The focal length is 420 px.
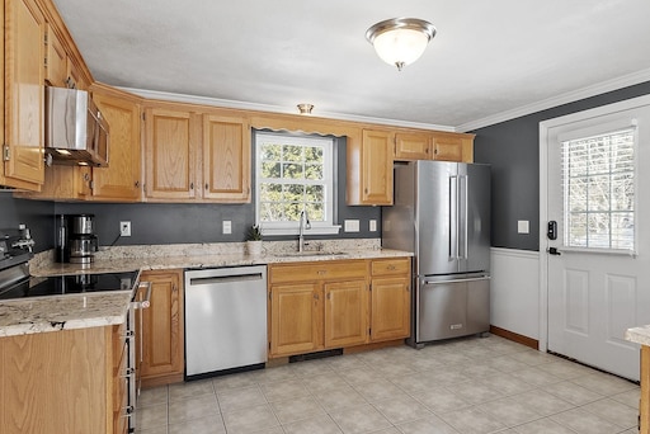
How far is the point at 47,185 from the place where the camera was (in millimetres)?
2592

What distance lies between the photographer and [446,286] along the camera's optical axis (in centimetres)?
395

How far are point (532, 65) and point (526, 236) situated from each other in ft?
5.57

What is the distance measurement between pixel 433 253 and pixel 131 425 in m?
2.77

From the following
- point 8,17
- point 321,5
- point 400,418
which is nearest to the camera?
point 8,17

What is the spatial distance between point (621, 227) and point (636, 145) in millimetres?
615

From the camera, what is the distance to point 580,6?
205 centimetres

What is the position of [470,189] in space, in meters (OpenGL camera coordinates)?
(1.43, 0.27, -4.03)

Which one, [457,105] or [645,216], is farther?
[457,105]

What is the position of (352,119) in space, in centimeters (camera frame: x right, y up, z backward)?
(29, 99, -430)

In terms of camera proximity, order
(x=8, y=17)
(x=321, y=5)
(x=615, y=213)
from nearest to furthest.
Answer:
(x=8, y=17)
(x=321, y=5)
(x=615, y=213)

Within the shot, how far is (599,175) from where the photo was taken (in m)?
3.19

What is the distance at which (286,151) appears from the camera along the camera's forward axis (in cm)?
411

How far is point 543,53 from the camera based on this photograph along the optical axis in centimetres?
264

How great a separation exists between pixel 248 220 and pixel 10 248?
1947mm

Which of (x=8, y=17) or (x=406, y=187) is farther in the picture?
(x=406, y=187)

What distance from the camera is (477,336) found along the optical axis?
163 inches

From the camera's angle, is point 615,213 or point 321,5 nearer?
point 321,5

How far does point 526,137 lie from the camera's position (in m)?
3.90

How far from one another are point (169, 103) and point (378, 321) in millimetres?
2532

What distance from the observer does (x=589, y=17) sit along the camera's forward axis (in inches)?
84.4

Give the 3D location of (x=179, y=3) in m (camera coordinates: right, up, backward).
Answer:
(-0.71, 1.05, -2.15)

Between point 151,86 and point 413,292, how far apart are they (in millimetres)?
2846
